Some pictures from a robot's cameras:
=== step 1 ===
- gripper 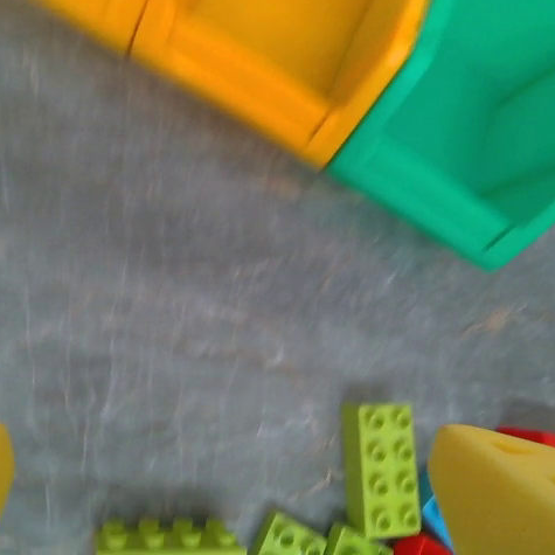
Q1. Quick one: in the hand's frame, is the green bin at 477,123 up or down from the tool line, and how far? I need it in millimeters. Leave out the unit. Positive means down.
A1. -28

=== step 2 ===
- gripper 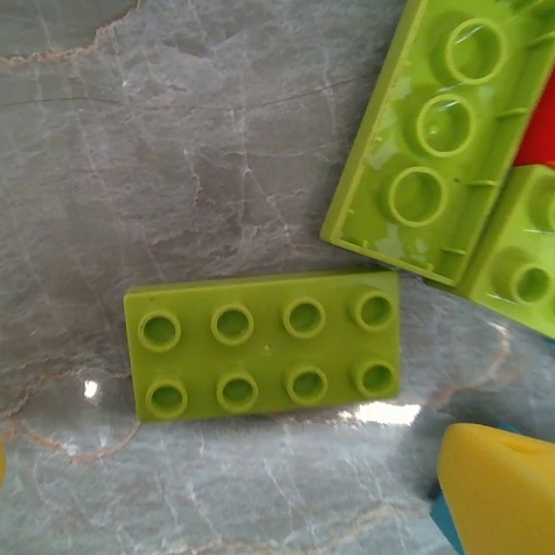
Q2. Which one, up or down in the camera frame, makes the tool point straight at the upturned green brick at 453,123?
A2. up

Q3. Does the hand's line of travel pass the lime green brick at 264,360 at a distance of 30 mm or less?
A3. Yes.

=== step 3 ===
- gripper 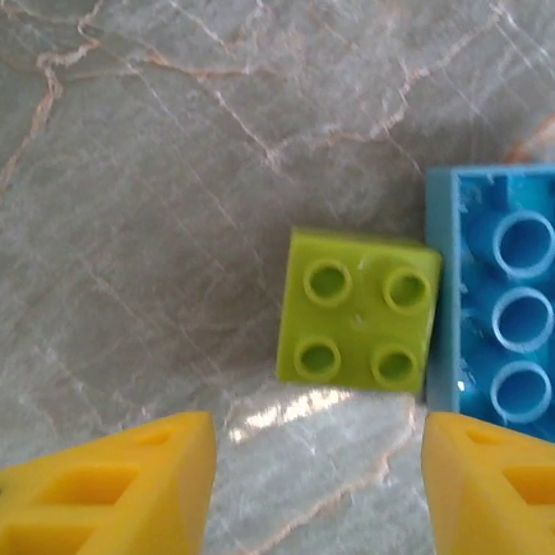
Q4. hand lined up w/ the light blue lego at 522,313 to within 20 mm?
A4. No.

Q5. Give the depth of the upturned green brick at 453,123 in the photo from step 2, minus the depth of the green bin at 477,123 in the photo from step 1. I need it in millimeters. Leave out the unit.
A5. -224

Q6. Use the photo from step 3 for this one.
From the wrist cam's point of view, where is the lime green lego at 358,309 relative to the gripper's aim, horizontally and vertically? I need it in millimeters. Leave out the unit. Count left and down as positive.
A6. -8, -16

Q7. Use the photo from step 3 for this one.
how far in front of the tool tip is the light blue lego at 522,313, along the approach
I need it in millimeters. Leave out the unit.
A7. 22

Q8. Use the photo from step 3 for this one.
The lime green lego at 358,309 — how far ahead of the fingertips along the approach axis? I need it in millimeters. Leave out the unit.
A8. 19

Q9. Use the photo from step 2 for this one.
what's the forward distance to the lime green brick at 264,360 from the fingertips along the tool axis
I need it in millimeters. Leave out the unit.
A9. 17

